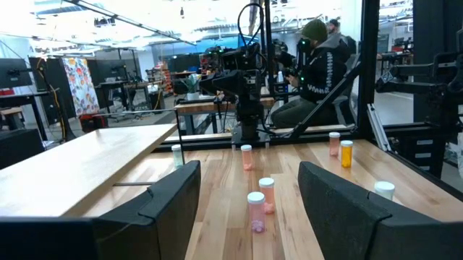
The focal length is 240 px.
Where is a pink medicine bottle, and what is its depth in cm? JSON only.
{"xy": [256, 198], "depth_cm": 36.0}
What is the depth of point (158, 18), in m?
4.257
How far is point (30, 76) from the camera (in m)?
3.569
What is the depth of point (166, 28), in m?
4.314
